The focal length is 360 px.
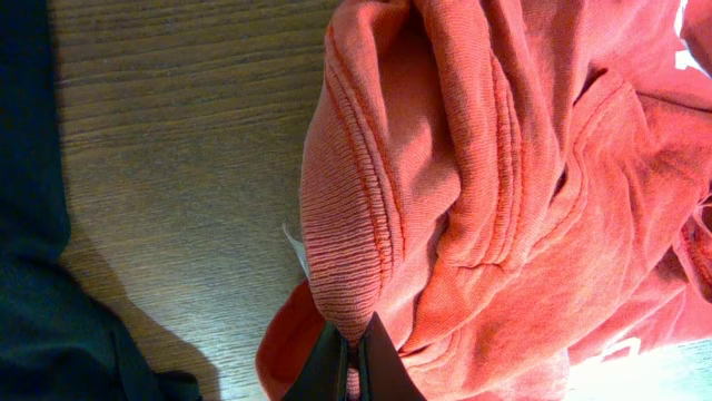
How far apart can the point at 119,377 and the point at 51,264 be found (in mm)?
67

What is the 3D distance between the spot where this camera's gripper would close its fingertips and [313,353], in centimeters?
2.7

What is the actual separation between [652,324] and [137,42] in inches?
12.29

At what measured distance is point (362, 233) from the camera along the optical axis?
0.081 m

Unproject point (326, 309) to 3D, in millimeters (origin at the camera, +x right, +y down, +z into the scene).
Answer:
(-7, 25, 82)

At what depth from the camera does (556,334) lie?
188 mm

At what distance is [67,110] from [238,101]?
0.253ft

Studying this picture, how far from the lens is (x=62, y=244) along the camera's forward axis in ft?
0.576

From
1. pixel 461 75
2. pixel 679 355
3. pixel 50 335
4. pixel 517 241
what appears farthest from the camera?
pixel 679 355

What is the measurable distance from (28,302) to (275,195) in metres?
0.132

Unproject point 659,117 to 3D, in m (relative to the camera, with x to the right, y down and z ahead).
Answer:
(0.153, -0.042, 0.181)

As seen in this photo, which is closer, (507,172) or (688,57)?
(507,172)

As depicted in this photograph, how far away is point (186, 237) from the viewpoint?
0.601 ft

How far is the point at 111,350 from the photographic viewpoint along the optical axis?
18.4cm

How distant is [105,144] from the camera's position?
168 mm

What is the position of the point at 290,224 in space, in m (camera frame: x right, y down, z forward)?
(-0.034, 0.012, 0.186)

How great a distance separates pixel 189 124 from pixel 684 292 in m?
0.282

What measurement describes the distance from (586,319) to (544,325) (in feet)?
0.081

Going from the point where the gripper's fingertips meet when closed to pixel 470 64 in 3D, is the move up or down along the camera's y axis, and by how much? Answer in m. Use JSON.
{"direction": "up", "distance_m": 0.082}

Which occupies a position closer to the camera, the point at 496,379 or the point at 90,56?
the point at 90,56

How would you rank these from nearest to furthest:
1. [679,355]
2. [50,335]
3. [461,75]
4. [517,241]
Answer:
[461,75]
[517,241]
[50,335]
[679,355]

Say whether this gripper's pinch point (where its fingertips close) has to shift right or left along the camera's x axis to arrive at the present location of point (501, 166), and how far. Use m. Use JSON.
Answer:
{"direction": "right", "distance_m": 0.058}

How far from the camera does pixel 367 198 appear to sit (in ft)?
0.267

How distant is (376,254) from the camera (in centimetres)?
8.2

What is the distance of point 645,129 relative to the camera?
0.592ft

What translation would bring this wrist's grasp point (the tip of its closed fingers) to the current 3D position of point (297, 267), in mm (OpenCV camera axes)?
(-31, 2, 97)

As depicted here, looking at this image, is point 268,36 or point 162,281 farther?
point 162,281
